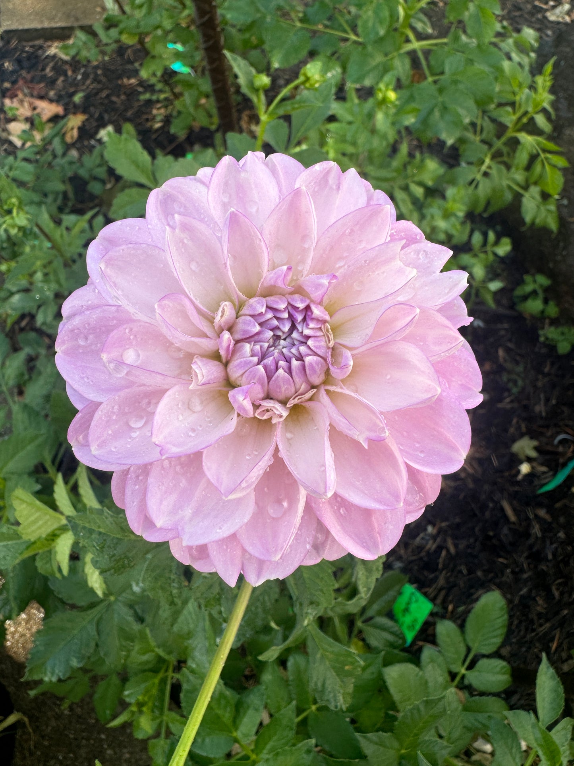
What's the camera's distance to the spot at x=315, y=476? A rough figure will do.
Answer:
24 centimeters.
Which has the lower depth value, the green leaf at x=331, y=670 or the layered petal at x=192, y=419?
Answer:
The layered petal.
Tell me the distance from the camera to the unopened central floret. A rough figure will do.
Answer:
26 centimeters.
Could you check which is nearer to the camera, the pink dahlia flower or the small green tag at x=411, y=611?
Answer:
The pink dahlia flower.
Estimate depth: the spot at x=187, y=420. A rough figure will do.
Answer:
25 centimeters.
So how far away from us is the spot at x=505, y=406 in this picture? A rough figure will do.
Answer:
59 centimeters.
